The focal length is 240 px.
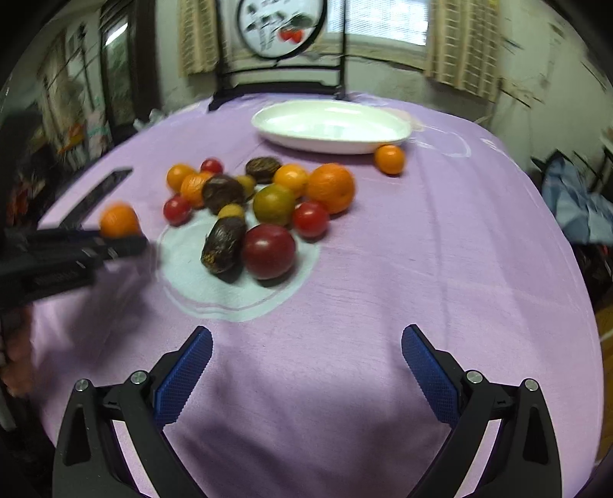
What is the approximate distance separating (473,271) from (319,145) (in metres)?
0.218

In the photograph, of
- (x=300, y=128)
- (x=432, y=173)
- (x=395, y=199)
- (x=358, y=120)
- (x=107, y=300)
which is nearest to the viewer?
(x=107, y=300)

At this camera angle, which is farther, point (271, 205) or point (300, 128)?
point (300, 128)

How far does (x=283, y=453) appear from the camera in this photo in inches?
3.74

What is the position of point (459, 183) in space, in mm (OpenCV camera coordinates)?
(205, -105, 258)

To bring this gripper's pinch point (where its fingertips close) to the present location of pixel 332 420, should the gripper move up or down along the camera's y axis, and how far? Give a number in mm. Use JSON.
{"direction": "down", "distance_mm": 51}

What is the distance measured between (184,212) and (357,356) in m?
0.195

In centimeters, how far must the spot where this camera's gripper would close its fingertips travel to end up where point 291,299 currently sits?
3.4

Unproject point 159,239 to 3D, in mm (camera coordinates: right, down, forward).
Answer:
(-144, -21, 196)

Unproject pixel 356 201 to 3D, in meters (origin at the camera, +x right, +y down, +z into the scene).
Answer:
(0.049, -0.061, 0.230)

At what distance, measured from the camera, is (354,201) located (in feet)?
0.752

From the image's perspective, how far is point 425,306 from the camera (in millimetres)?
152

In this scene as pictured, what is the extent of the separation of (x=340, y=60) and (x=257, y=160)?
1.283 feet

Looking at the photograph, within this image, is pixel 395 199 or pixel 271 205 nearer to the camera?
pixel 271 205

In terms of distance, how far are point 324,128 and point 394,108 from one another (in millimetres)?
238

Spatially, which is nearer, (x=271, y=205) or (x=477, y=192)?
(x=271, y=205)

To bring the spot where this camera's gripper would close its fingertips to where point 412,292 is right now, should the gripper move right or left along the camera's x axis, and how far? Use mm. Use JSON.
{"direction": "right", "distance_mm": 75}

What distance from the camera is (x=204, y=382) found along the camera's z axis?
0.119m

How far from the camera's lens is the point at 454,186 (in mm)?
253

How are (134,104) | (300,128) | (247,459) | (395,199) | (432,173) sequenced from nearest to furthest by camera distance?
1. (247,459)
2. (395,199)
3. (432,173)
4. (300,128)
5. (134,104)

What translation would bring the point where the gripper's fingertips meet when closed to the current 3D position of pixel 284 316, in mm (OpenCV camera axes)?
(-16, -1, 21)

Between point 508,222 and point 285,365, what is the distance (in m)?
0.297

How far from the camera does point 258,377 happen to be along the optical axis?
12.4 centimetres

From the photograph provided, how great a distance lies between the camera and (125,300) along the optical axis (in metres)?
0.152

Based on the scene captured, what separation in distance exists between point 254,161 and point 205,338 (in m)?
0.210

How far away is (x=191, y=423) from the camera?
10.1 centimetres

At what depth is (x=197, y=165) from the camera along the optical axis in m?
0.286
